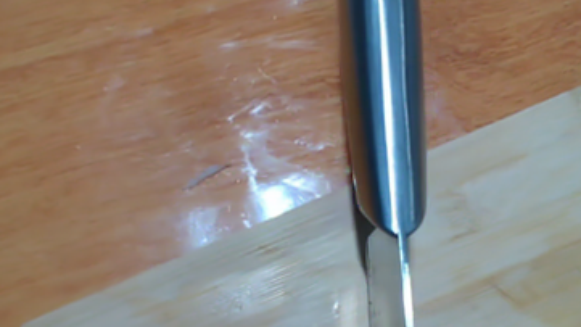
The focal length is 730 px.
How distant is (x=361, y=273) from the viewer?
0.280 m

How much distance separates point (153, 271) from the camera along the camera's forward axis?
0.282 meters

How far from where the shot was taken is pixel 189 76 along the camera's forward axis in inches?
12.44

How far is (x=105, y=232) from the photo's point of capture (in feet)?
0.994

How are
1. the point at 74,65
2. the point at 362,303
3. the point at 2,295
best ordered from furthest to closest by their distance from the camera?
1. the point at 74,65
2. the point at 2,295
3. the point at 362,303

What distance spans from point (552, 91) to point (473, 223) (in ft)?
0.229

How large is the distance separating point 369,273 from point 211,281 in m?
0.061

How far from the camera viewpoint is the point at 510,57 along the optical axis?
312 millimetres

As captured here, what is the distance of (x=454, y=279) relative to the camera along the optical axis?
0.910ft

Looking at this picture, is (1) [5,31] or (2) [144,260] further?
(1) [5,31]

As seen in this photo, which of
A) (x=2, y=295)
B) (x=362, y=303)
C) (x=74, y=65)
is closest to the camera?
(x=362, y=303)

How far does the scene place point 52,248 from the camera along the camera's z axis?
0.302 meters

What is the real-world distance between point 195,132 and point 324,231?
0.072 m

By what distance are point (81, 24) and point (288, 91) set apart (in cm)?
9.6

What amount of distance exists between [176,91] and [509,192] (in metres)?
0.144

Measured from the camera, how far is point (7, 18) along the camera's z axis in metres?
0.325

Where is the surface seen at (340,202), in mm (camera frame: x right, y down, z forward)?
(20, 15, 286)

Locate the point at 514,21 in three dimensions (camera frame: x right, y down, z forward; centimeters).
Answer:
(9.4, -5.9, 31.5)

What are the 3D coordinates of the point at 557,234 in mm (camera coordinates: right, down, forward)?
(102, 27, 279)

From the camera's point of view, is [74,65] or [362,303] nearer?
[362,303]

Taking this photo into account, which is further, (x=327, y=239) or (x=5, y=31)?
(x=5, y=31)

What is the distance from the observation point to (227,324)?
27.7 centimetres
